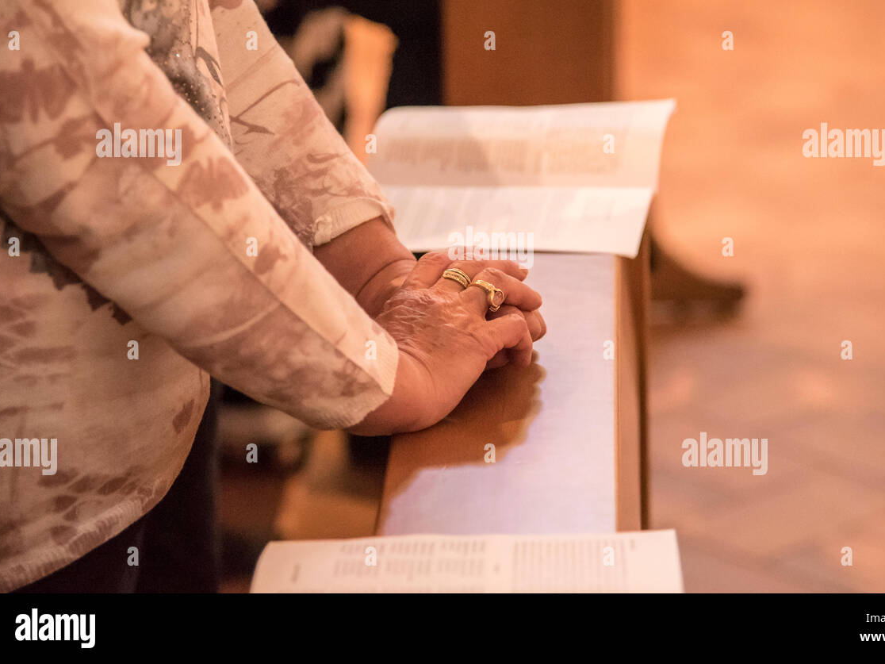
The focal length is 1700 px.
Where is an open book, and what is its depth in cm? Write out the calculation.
Location: (473, 564)
Opposite edges: (257, 567), (677, 561)
Apparent span = sqrt((677 - 257)^2 + (567 - 561)^2) = 420 px
Actual span: about 29.0 cm
Depth = focal length * actual span / apparent span = 1700 * 29.0 / 420 = 117.4 cm
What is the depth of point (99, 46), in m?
1.108
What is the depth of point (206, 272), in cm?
115.4
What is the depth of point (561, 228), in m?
1.647
